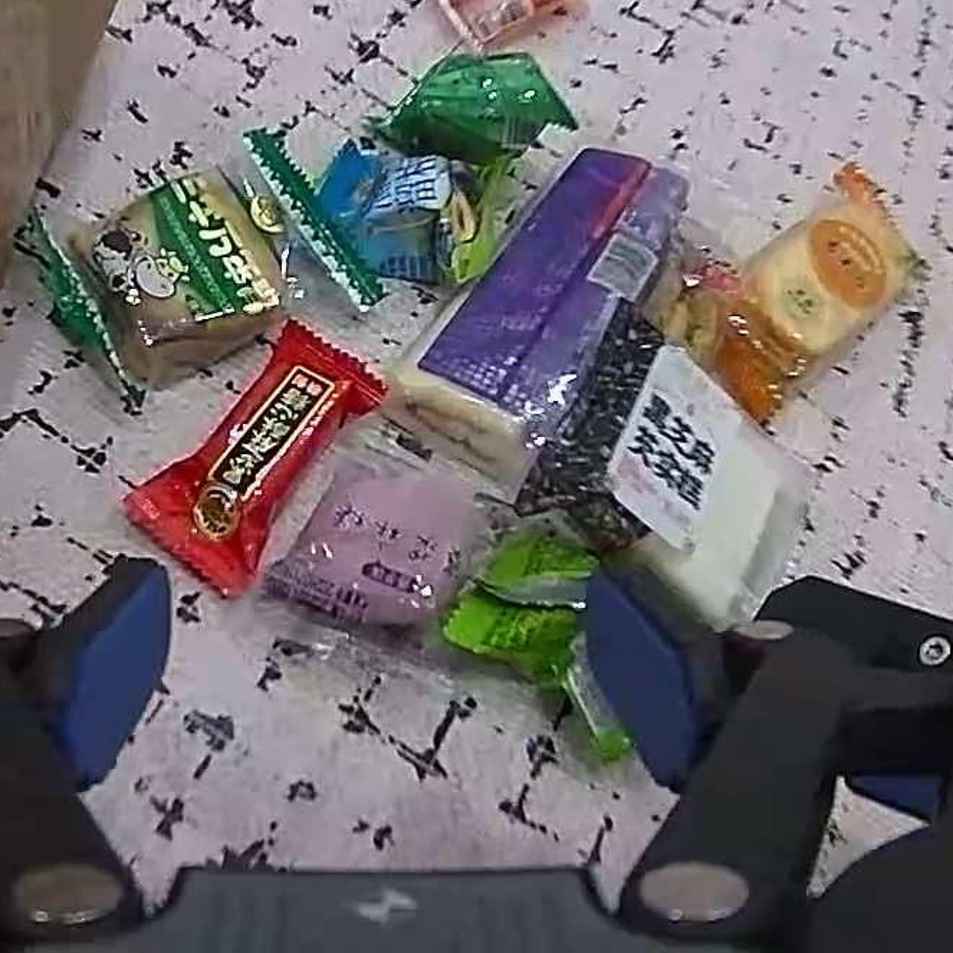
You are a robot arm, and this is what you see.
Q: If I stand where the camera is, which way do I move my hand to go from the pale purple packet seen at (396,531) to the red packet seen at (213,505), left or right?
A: left
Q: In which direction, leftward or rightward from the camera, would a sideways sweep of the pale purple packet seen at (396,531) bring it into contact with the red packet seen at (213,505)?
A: leftward
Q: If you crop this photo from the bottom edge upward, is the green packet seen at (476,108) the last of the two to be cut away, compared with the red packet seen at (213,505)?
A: yes
